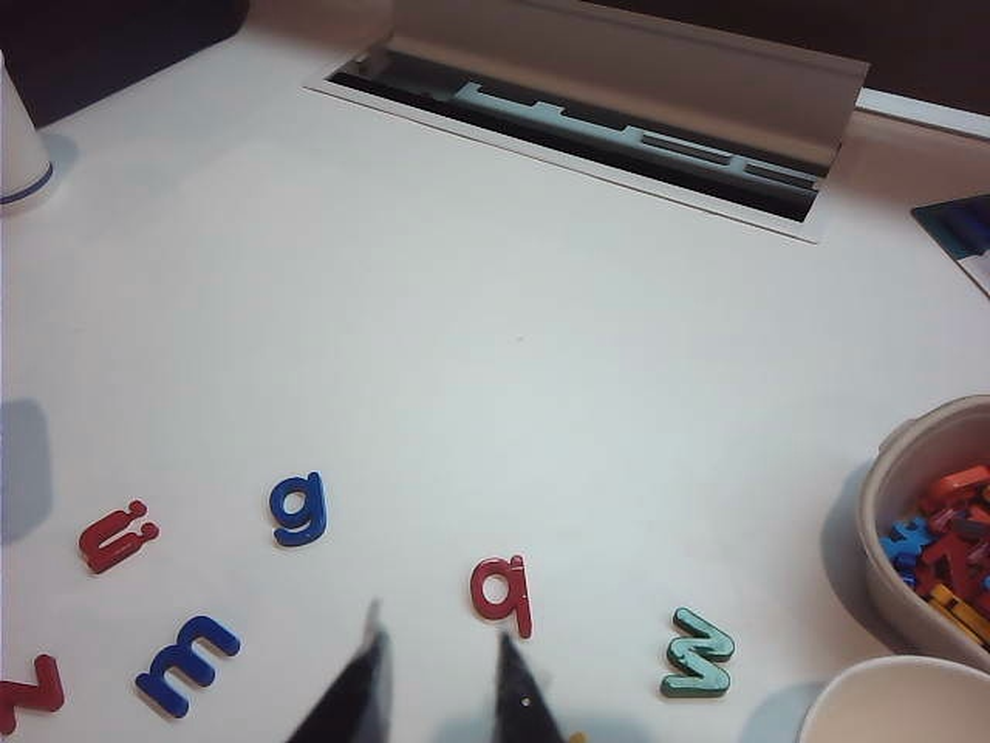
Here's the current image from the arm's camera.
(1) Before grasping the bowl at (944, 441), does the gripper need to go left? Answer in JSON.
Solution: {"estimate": false}
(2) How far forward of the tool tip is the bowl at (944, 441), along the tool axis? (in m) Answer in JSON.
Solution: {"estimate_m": 0.167}
